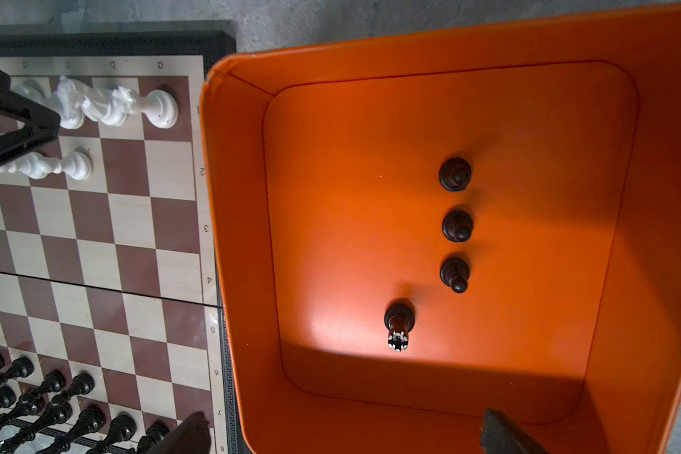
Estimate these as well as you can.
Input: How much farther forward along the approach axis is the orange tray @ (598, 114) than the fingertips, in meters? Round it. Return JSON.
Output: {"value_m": 0.09}
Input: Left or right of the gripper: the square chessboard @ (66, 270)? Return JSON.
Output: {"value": "left"}
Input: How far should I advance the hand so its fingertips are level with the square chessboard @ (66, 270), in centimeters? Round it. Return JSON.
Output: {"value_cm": 12}
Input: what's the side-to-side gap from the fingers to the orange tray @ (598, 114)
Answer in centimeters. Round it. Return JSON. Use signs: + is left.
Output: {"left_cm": -12}
